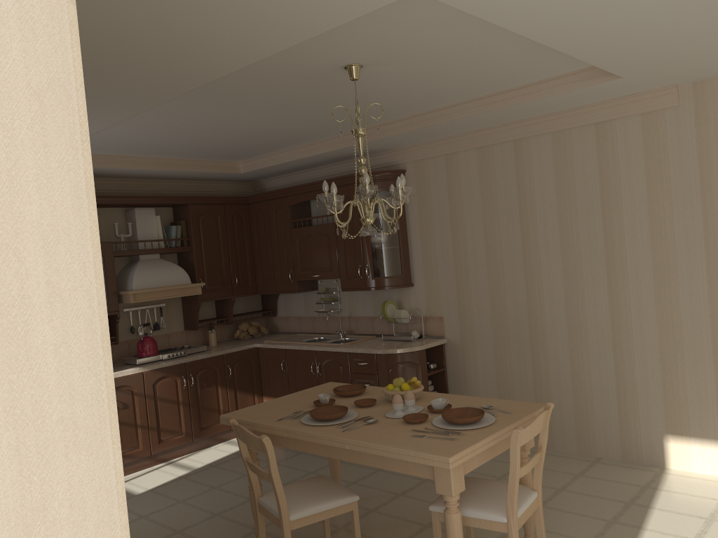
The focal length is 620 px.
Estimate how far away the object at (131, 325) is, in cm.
571.1
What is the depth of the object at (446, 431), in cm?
284.3
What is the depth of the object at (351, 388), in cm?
376.1
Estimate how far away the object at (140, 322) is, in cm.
577.5
